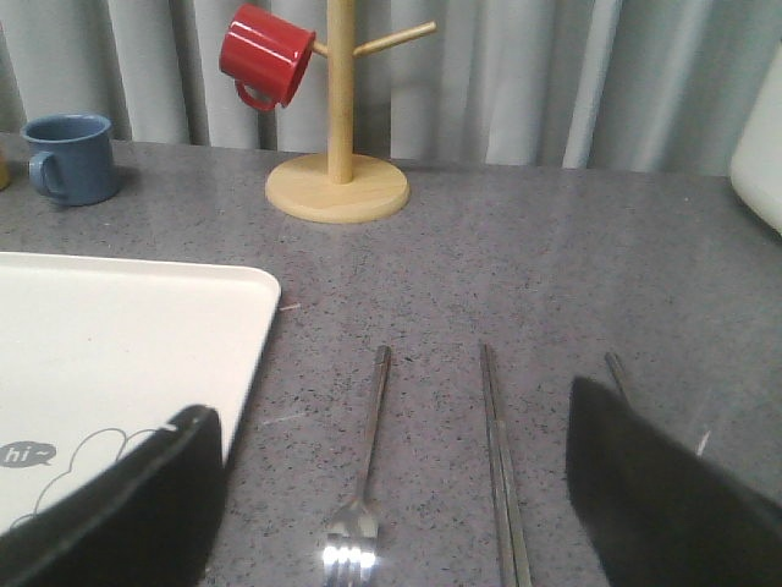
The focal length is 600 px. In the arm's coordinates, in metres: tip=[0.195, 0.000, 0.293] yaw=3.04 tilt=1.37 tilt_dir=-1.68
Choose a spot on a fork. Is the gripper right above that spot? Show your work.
Fork: at (364, 465)
Going straight down, the gripper lands: below the image
Offset right in the image ≈ -0.019 m
Offset up in the image ≈ 0.149 m
Image right, in the arm's axes = (cos(yaw), sin(yaw)) = (cos(3.04), sin(3.04)) = (-0.995, 0.101)
Image up, in the arm's axes = (-sin(yaw), cos(yaw)) = (-0.101, -0.995)
Move = offset right * image right + offset up * image up = -0.019 * (-0.995, 0.101) + 0.149 * (-0.101, -0.995) = (0.004, -0.150) m
Target = tip + move = (0.195, 0.000) + (0.004, -0.150) = (0.199, -0.150) m
Length of the move = sqrt(0.004^2 + (-0.150)^2) = 0.150 m
Lined up (within 0.02 m)? 0.150 >= 0.02, so no
